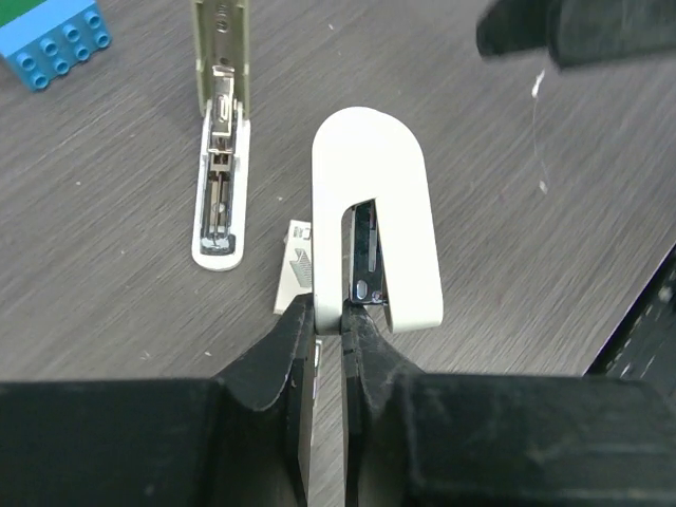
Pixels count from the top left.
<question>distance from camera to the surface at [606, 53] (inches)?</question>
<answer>3.3 inches.</answer>
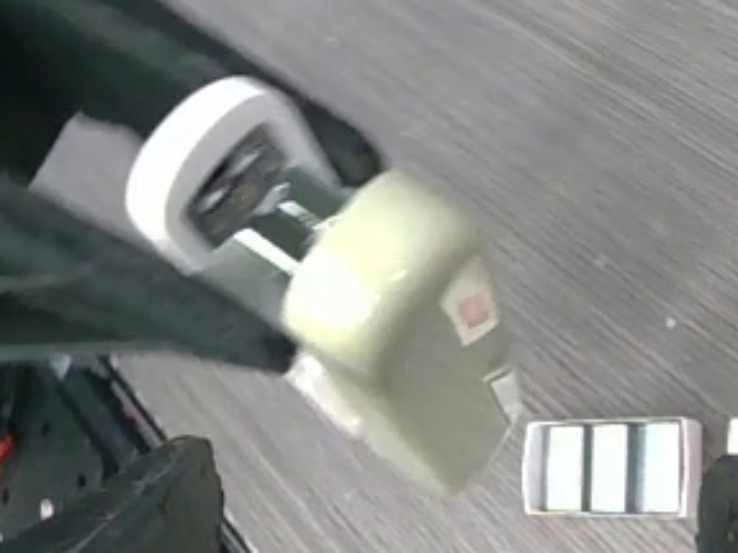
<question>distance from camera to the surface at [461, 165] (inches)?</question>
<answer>16.3 inches.</answer>
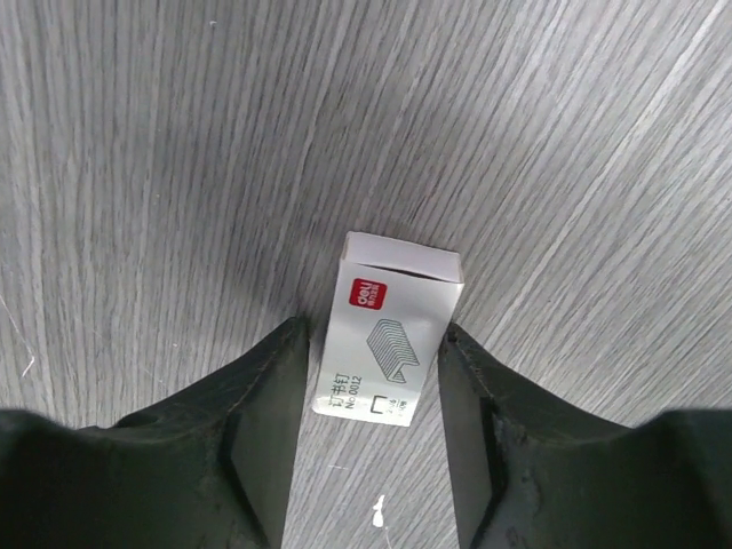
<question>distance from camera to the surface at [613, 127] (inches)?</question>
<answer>4.4 inches.</answer>
